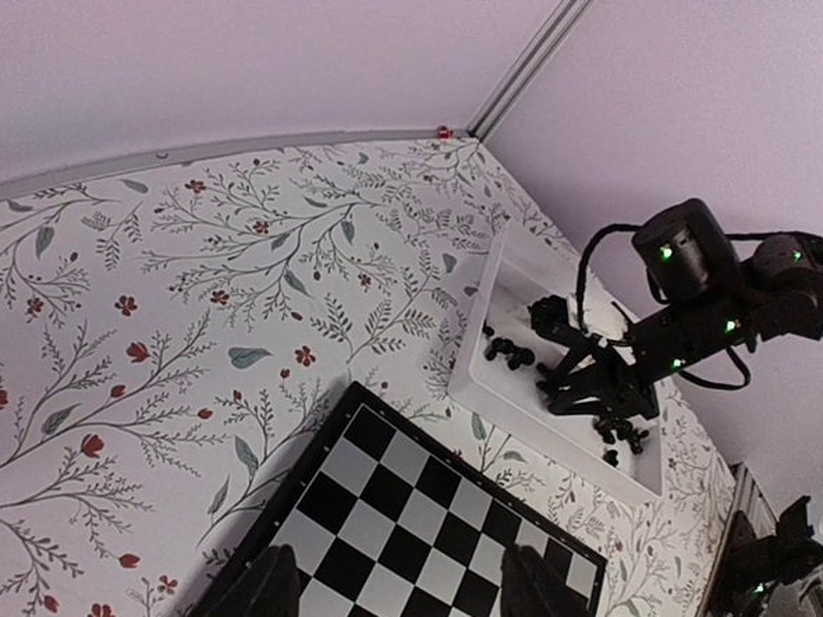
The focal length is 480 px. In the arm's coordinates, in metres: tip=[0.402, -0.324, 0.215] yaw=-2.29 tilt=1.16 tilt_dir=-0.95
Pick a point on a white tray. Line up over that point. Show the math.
White tray: at (500, 404)
Spot straight below the gripper: (235, 604)
Offset right in the image ≈ 0.189 m
Offset up in the image ≈ 0.172 m
Image right, in the arm's axes = (cos(yaw), sin(yaw)) = (cos(-2.29), sin(-2.29)) = (-0.659, -0.752)
Image up, in the arm's axes = (-sin(yaw), cos(yaw)) = (0.752, -0.659)
Move = offset right × image right + offset up × image up = 0.189 × (-0.659, -0.752) + 0.172 × (0.752, -0.659) = (0.005, -0.255) m
New position = tip + move = (0.402, -0.324) + (0.005, -0.255) = (0.407, -0.579) m
Length of the move = √(0.005² + (-0.255)²) = 0.255 m
Lined up already (within 0.02 m)? 0.255 ≥ 0.02, so no
